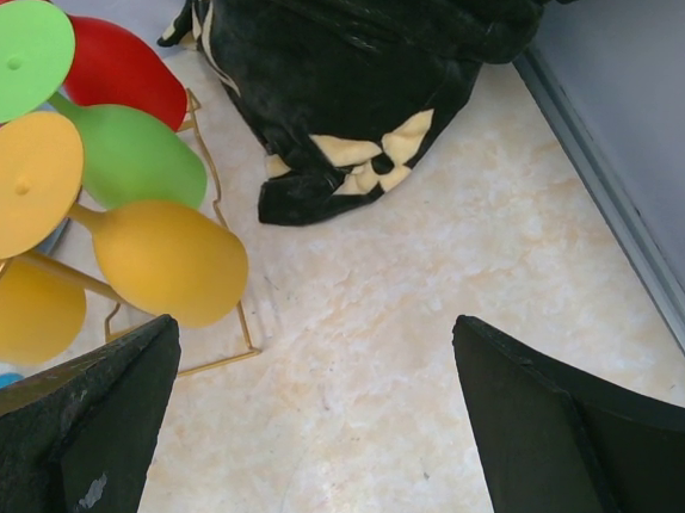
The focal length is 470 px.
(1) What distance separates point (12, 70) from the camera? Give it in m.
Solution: 0.237 metres
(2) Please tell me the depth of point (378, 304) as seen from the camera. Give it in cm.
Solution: 51.8 centimetres
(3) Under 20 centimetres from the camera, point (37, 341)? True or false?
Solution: false
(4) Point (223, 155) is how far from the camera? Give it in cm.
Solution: 59.6 centimetres
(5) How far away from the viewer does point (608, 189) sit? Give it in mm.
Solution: 536 millimetres
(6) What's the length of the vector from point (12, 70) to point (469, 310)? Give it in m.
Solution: 0.438 metres
